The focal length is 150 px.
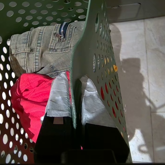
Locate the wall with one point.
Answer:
(82, 56)

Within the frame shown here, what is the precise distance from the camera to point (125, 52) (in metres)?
0.62

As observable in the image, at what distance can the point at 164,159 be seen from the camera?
0.62 m

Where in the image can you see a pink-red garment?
(28, 98)

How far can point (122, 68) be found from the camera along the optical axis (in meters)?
0.63

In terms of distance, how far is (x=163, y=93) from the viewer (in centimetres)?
61.3

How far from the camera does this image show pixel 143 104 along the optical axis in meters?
0.63

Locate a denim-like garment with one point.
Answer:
(42, 51)
